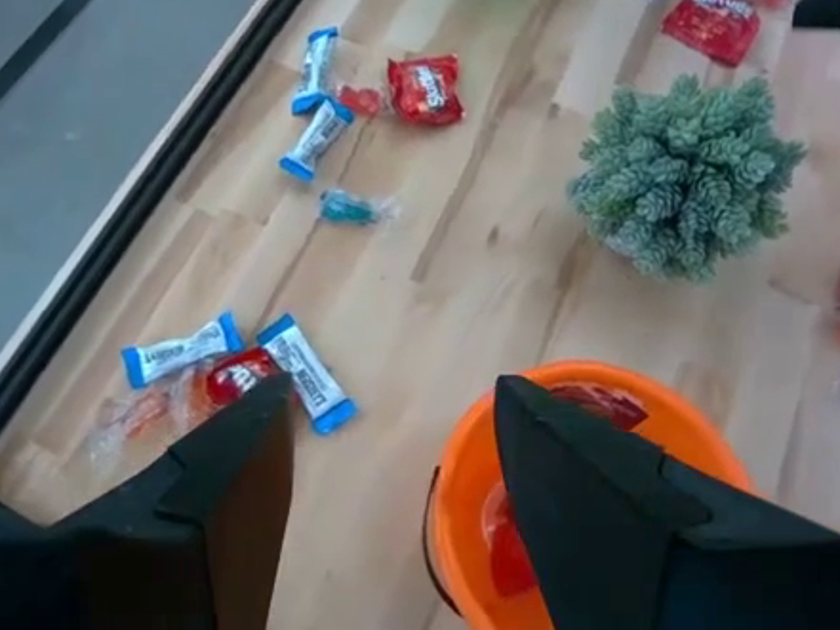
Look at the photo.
* **the red candy packet seen at column 421, row 78 est. width (centimetres):** 5.7
* **farther one between the orange bucket and the red candy packet seen at column 421, row 78:** red candy packet
